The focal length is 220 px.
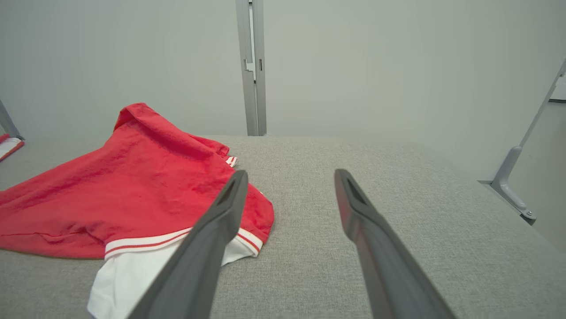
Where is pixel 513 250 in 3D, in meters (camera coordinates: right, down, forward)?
(0.275, 0.106, 0.241)

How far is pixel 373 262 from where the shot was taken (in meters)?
0.067

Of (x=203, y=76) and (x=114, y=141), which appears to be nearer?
(x=114, y=141)

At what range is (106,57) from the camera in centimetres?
59.4

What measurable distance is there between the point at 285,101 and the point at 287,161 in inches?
12.63

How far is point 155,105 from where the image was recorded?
0.662 m

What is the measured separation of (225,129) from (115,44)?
37.0 centimetres

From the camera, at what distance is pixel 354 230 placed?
0.084 meters

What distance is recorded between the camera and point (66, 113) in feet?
2.291

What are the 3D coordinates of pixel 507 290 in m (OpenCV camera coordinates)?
(0.227, 0.130, 0.202)

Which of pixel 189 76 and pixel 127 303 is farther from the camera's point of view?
pixel 189 76

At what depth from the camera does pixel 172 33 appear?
55.9 cm

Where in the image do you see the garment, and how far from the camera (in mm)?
[124, 191], 266 mm

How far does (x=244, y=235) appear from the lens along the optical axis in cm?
22.6

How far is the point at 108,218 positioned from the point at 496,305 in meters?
0.400

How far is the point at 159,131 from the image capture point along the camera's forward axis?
0.942ft

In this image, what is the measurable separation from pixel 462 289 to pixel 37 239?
437 millimetres
